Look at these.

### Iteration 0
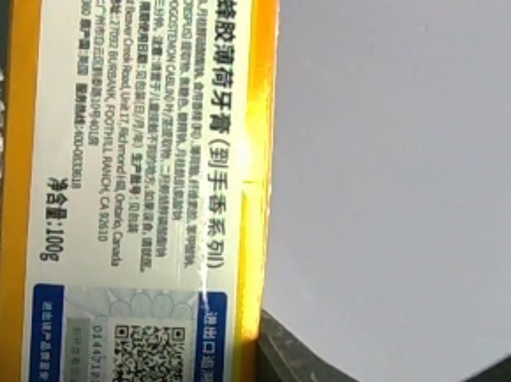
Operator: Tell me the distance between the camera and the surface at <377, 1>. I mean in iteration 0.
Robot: Somewhere near 31.2 inches.
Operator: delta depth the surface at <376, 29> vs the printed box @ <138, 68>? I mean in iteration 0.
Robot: It's 26.6 inches deeper.

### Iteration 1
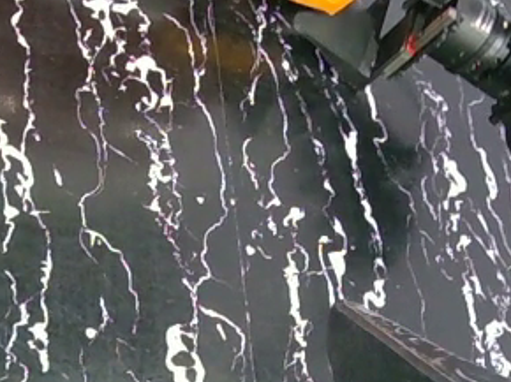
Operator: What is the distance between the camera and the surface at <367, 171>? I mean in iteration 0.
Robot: 30.7 inches.
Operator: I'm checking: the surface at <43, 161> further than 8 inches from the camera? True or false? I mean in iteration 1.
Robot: True
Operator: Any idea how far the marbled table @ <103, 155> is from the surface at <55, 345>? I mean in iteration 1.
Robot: ~5.0 inches
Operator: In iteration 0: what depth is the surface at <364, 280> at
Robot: That's 30.3 inches.
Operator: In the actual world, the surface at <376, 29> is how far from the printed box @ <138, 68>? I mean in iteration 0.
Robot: I'd say 27.9 inches.
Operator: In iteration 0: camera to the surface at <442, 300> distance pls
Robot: I'd estimate 29.4 inches.
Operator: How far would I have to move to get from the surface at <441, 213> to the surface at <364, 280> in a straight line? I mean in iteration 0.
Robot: Roughly 4.2 inches in a straight line.
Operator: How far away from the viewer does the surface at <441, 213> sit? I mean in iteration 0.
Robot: The camera is 29.7 inches from the surface at <441, 213>.
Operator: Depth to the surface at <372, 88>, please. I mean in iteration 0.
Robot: It's about 30.9 inches away.
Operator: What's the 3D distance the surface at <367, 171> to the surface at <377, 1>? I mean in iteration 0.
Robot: Somewhere around 7.4 inches.
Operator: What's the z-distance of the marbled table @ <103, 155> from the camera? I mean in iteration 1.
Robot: About 16.8 inches.
